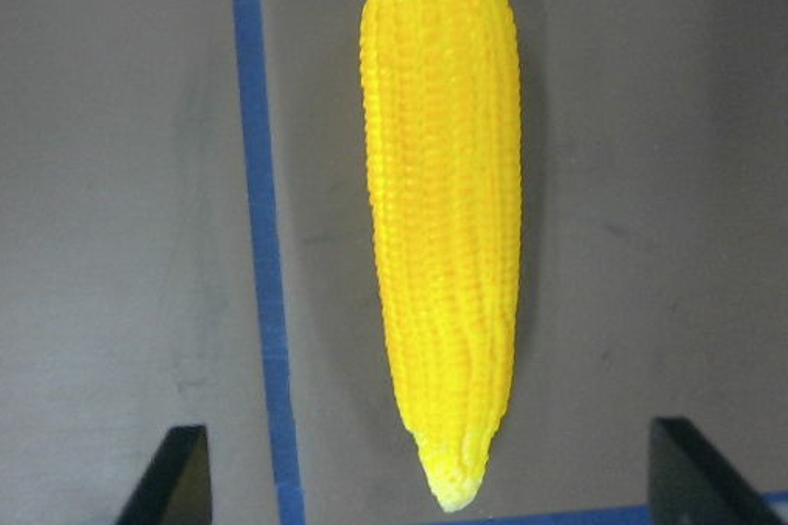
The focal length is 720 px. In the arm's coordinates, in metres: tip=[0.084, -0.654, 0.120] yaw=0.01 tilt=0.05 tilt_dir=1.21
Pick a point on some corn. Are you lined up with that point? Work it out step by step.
Corn: pixel (438, 31)
Spot straight below the gripper: (406, 349)
Gap right in the picture ≈ 0.011 m
Gap up in the picture ≈ 0.100 m
Picture right, in the arm's axes = (cos(yaw), sin(yaw)) = (cos(0.01), sin(0.01)) = (1.000, 0.010)
Picture up, in the arm's axes = (-sin(yaw), cos(yaw)) = (-0.010, 1.000)
Move = gap right × picture right + gap up × picture up = 0.011 × (1.000, 0.010) + 0.100 × (-0.010, 1.000) = (0.010, 0.100) m
Goal = tip + move = (0.084, -0.654) + (0.010, 0.100) = (0.094, -0.554) m
Length of the move = √(0.010² + 0.100²) = 0.100 m
Lined up (within 0.02 m)? 0.100 ≥ 0.02, so no
